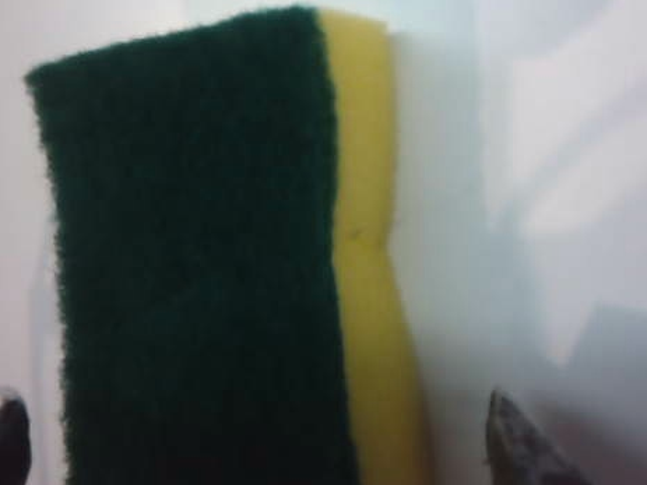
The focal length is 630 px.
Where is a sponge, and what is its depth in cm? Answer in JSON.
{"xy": [238, 357], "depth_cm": 11.5}
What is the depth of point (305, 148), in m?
0.107
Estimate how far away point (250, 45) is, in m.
0.110
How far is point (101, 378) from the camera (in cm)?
13.2
